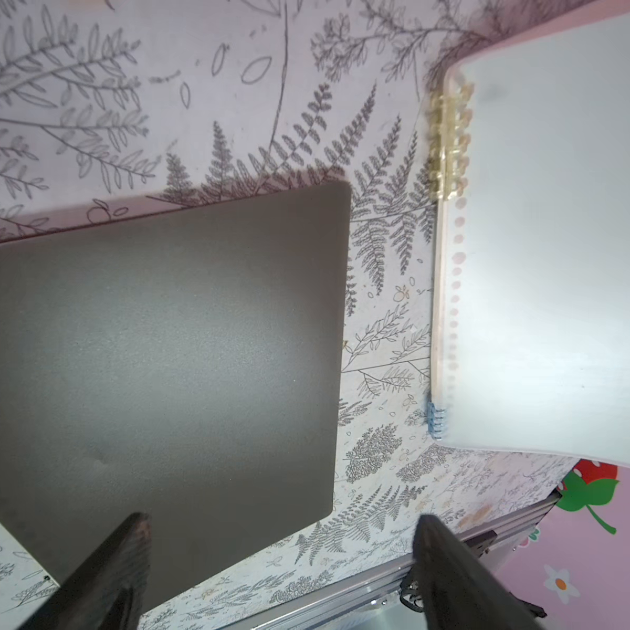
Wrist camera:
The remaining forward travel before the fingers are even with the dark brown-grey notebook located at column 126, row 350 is 6.1 centimetres.
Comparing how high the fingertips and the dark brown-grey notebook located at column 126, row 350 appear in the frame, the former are lower.
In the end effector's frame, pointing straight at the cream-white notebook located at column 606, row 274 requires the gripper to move up.
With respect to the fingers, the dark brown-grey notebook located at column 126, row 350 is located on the left.
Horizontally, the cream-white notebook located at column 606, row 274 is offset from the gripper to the right.
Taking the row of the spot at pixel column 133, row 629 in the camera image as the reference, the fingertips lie above it.
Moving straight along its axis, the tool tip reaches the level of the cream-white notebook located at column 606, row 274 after 10.6 centimetres.
